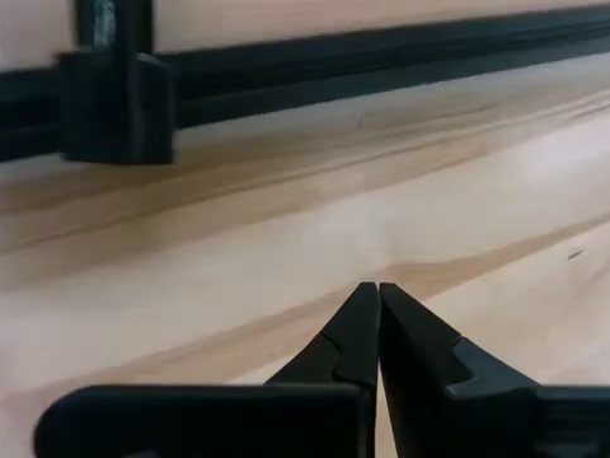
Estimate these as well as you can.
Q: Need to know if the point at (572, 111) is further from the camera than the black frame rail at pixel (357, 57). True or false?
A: True
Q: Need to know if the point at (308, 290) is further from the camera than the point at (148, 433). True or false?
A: True
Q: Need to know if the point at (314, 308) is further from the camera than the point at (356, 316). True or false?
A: True
